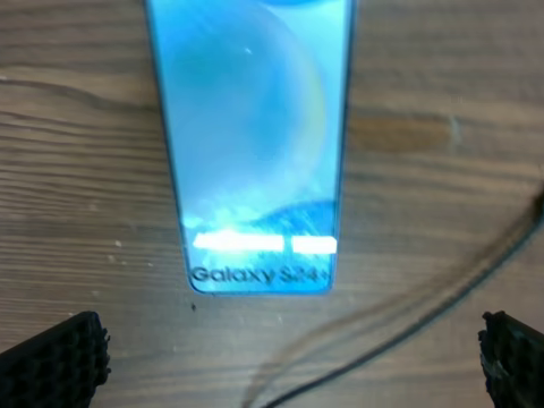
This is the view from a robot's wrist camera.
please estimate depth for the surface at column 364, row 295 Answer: Approximately 0.205 meters.
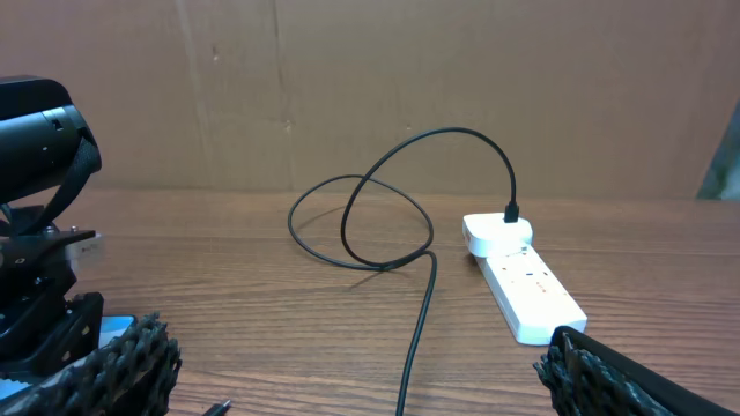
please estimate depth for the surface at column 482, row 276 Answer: Approximately 0.421 meters.
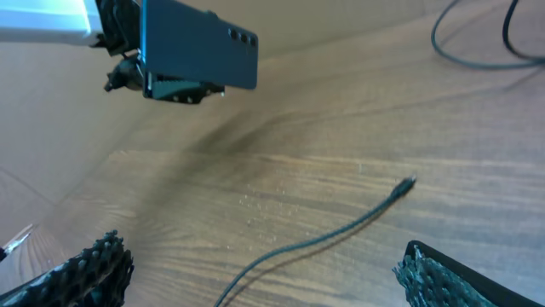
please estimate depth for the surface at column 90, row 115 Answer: Approximately 0.874 meters.
